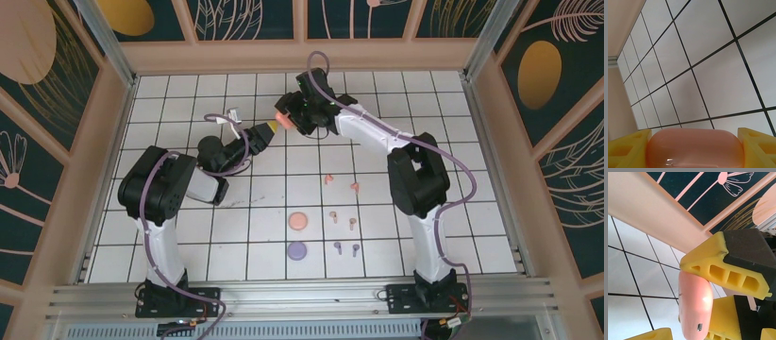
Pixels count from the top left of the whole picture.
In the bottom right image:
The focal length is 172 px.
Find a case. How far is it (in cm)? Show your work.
Location: (695, 307)
Endpoints: (679, 306), (712, 306)
Size in pixels = 712 - 679 = 33 px
Real size ≈ 2.4 cm
Depth = focal length × real size / size in pixels = 172 × 2.4 / 33 = 12.5 cm
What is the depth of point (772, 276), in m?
0.103
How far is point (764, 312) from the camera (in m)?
0.164
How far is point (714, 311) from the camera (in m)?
0.174
